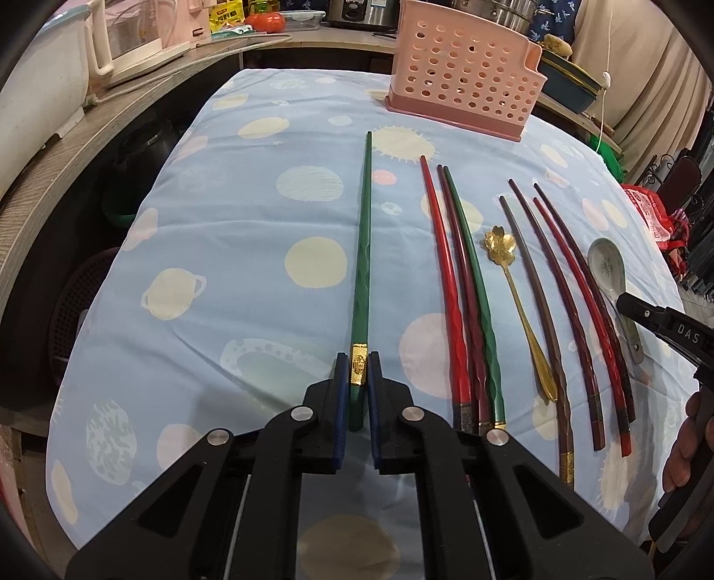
The pink perforated utensil holder at pixel [464, 72] is how far from the gold flower-bowl spoon at pixel [517, 294]? (in mm) 245
Need to know the nearer one: the lone green chopstick at pixel [364, 249] or point [563, 213]. lone green chopstick at pixel [364, 249]
Between point [577, 313] and the pink perforated utensil holder at pixel [464, 72], which is nearer the lens? point [577, 313]
Does the gold flower-bowl spoon at pixel [517, 294] or point [567, 412] sit farther from the camera? gold flower-bowl spoon at pixel [517, 294]
Tell me by how much point [568, 279] is farther from the camera than point [280, 281]. (in mm) 24
Distance of point [470, 252] from the lens? (in mm) 164
